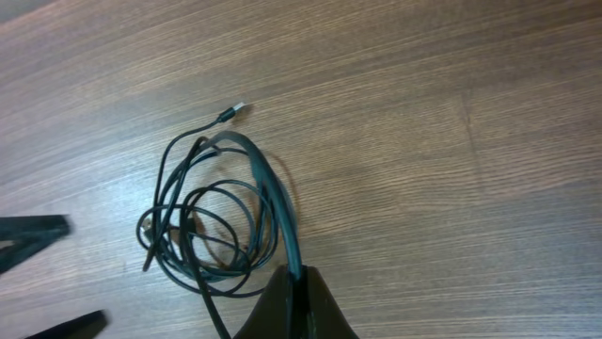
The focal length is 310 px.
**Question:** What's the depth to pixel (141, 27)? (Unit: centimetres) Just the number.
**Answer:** 38.0

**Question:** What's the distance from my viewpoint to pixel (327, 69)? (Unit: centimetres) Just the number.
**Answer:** 31.9

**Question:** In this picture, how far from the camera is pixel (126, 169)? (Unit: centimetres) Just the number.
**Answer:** 35.3

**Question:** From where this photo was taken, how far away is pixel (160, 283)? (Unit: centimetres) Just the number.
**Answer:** 32.2

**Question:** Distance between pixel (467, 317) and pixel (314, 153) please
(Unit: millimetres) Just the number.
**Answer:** 197

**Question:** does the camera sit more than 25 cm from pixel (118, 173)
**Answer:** yep

